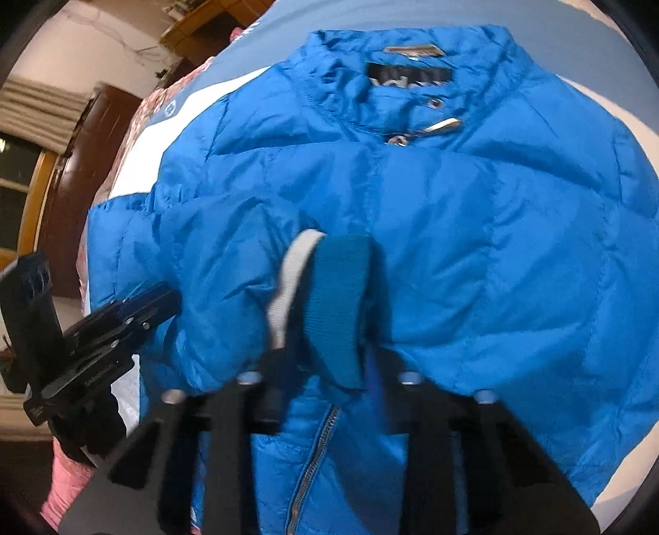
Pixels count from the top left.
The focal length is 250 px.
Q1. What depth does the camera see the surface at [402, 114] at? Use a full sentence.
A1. The range from the camera to the surface at [402, 114] is 12.3 centimetres.

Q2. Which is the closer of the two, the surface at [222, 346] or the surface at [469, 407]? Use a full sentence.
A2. In this photo, of the surface at [222, 346] and the surface at [469, 407], the one closer to the camera is the surface at [469, 407].

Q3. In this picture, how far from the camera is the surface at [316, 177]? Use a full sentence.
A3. From where the picture was taken, the surface at [316, 177] is about 13.1 centimetres away.

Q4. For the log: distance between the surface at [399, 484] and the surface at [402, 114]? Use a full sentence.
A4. Between the surface at [399, 484] and the surface at [402, 114], the distance is 20.3 centimetres.

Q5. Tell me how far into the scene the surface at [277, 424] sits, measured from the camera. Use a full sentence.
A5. The surface at [277, 424] appears at a camera distance of 6.5 centimetres.

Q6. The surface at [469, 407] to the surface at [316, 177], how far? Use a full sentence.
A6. The actual distance between the surface at [469, 407] and the surface at [316, 177] is close to 12.6 centimetres.

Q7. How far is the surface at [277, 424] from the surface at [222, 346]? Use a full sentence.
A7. distance from the surface at [277, 424] to the surface at [222, 346] is roughly 6.5 centimetres

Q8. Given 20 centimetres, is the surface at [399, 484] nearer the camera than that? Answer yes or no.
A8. yes

